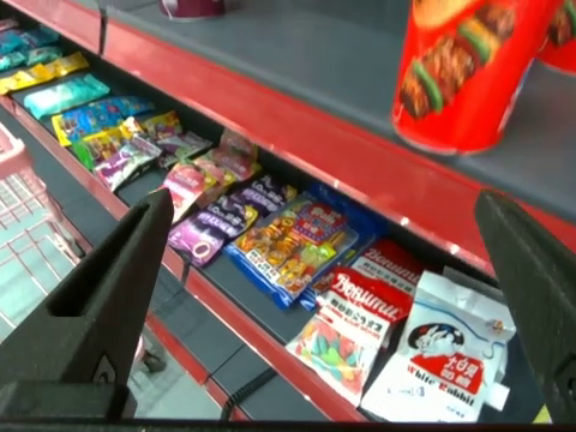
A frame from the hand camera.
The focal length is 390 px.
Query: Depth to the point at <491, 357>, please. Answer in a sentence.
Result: The camera's distance to the point at <491, 357> comes out to 52.1 cm.
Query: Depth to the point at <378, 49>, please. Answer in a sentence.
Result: The camera's distance to the point at <378, 49> comes out to 33.2 cm.
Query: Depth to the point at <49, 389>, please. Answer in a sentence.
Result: The camera's distance to the point at <49, 389> comes out to 6.3 cm.
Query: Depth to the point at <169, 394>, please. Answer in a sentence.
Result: The camera's distance to the point at <169, 394> comes out to 105.4 cm.
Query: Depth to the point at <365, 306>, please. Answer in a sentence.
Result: The camera's distance to the point at <365, 306> comes out to 58.3 cm.
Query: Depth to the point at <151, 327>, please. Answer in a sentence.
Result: The camera's distance to the point at <151, 327> comes out to 107.4 cm.
